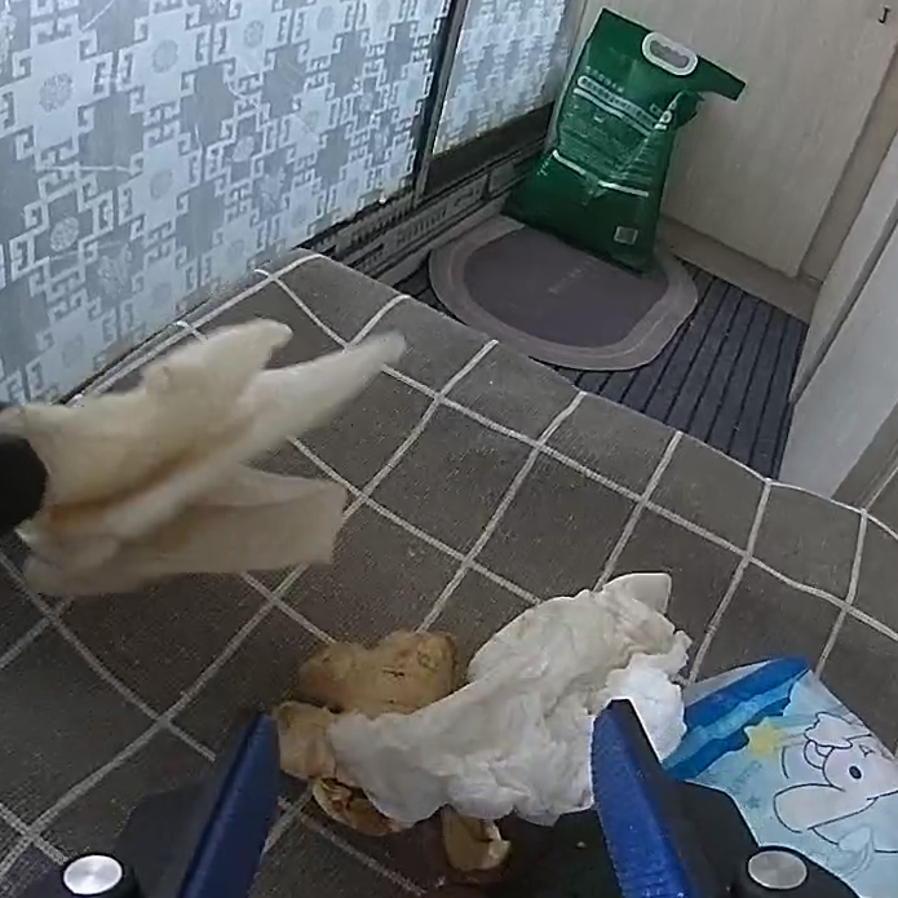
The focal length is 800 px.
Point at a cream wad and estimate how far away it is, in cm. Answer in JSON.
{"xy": [191, 458], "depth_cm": 13.0}
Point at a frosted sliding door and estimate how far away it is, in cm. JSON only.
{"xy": [49, 31], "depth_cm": 41.2}
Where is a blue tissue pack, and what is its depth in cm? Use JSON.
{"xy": [824, 781], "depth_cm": 13.7}
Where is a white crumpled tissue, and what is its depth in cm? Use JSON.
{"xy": [527, 716], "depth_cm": 13.4}
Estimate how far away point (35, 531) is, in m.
0.127
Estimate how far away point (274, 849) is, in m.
0.136
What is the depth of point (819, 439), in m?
0.743
